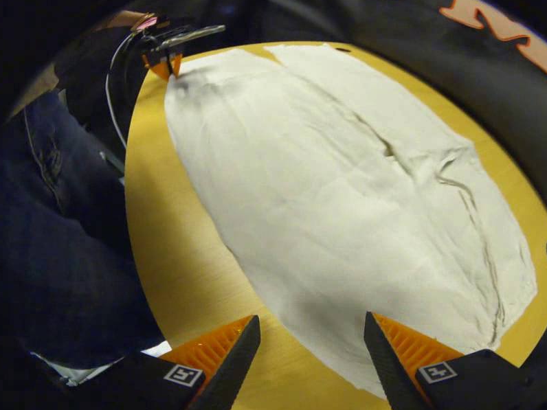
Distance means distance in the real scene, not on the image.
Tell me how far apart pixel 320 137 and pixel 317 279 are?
20.1 cm

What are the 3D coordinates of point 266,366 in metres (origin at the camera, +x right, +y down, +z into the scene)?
(-0.015, 0.164, 0.150)

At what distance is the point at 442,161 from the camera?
0.828 feet

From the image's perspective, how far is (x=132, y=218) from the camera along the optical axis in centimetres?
24.3

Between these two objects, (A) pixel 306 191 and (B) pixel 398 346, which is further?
(A) pixel 306 191

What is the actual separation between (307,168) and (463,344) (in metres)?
0.298

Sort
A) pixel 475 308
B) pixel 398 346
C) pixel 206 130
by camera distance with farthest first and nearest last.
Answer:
pixel 206 130 > pixel 475 308 > pixel 398 346

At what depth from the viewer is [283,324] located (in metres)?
0.171

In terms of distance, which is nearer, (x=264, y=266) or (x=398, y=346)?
(x=398, y=346)

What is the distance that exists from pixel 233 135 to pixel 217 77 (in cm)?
24.6

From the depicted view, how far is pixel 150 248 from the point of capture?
221mm

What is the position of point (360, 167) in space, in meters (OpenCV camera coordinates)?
(0.102, -0.052, 0.247)

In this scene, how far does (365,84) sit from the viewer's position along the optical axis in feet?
1.207

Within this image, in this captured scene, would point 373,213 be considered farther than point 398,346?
Yes

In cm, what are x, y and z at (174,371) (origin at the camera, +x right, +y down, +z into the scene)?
(-4.7, 7.6, 6.0)

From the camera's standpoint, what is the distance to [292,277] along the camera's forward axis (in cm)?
19.0

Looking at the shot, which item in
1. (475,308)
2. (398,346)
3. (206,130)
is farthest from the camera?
(206,130)

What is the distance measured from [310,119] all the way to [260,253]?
224 millimetres

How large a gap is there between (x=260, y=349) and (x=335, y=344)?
0.226ft

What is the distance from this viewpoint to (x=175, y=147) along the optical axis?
0.297 metres

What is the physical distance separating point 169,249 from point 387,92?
484 mm

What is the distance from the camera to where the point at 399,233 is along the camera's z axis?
0.201m

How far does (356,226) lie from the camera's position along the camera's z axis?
0.686 ft
